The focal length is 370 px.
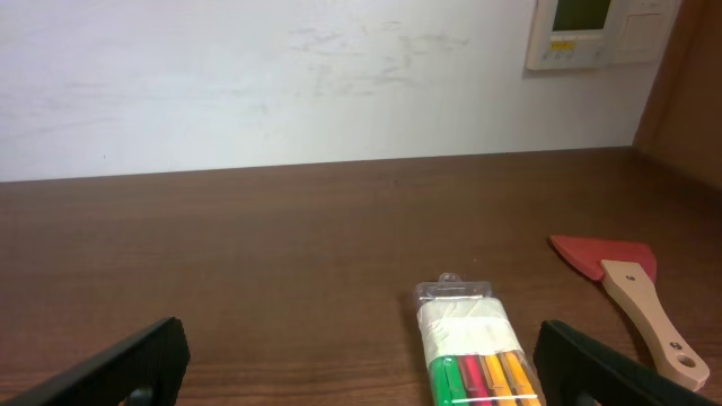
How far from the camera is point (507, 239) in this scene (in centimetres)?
42.0

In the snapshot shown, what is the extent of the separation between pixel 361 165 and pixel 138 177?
368mm

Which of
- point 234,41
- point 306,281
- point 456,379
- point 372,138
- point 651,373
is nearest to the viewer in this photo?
point 651,373

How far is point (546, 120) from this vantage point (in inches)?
24.74

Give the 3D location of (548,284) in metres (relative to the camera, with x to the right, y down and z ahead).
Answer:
(0.186, 0.081, 0.355)

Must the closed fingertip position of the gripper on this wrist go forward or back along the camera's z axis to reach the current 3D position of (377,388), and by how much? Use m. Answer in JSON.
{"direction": "forward", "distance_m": 0.170}

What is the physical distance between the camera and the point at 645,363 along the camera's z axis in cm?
27.6

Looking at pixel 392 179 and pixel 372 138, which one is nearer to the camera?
pixel 392 179

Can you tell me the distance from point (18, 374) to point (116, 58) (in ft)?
1.404

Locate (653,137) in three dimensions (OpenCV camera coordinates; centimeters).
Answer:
(51.3, -11.2, 62.8)

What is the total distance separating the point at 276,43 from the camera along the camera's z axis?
1.752 feet

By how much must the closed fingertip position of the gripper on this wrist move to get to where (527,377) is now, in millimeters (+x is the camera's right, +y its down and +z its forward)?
(114, 83, 149)

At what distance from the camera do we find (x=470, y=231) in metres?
0.438

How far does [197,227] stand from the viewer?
1.516 ft

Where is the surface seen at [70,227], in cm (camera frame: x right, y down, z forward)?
(-37.3, 3.3, 47.0)

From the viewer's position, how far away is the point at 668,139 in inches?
23.70

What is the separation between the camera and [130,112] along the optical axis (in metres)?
0.563

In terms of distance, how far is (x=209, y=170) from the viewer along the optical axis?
0.613 metres

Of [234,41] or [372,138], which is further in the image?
[372,138]

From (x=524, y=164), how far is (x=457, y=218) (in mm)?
219

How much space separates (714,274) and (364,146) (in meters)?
0.462

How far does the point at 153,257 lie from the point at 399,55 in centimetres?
43.5

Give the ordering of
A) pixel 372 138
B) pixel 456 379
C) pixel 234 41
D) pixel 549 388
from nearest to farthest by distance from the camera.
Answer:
pixel 549 388 < pixel 456 379 < pixel 234 41 < pixel 372 138

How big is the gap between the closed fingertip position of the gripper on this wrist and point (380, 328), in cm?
23.1

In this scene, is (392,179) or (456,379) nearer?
(456,379)

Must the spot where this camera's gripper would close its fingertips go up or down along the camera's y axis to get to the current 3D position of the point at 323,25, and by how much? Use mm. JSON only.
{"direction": "up", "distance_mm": 290}

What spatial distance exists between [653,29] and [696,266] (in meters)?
0.407
